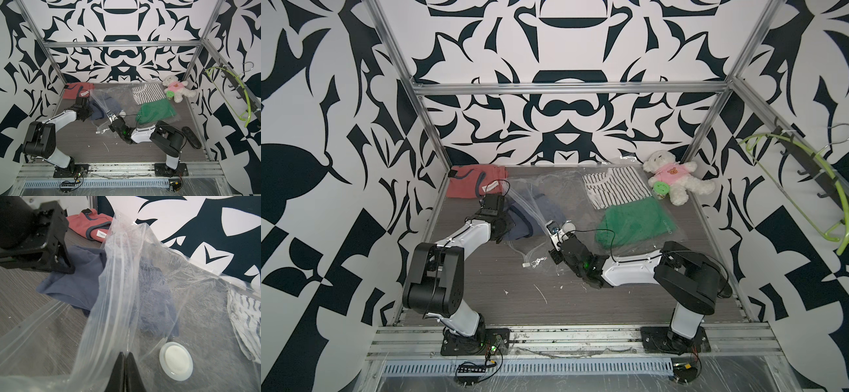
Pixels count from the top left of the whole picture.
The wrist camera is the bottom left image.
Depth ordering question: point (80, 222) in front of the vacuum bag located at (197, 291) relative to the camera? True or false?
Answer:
false
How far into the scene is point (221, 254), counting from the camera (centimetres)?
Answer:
38.7 centimetres, roughly.
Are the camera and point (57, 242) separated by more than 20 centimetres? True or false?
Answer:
false
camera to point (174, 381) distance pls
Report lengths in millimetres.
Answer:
Roughly 173 millimetres.
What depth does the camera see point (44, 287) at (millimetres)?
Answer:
Looks like 156 millimetres.
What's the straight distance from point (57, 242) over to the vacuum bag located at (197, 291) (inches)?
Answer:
Around 13.4 inches.
